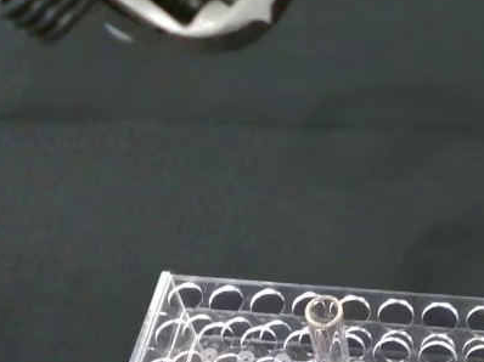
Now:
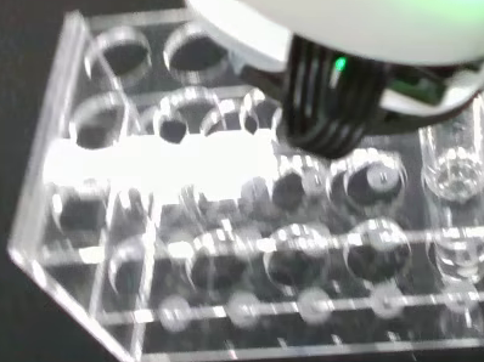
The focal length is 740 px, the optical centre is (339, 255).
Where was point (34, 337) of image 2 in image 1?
out of view
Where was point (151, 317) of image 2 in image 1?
out of view
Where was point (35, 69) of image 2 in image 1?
[131, 261]
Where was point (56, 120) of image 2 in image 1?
[149, 327]
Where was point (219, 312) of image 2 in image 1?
out of view
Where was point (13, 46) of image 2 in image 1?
[120, 244]
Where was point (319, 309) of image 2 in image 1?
out of view
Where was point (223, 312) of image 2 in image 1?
out of view
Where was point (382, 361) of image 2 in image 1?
out of view
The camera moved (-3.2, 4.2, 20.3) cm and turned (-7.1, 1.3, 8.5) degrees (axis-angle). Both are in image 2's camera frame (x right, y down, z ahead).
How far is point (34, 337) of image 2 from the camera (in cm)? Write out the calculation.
Match in image 1: out of view, so can't triangulate
Estimated depth ≈ 25.9 cm
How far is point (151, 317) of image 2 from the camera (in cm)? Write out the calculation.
Match in image 1: out of view, so can't triangulate
Estimated depth ≈ 24.0 cm
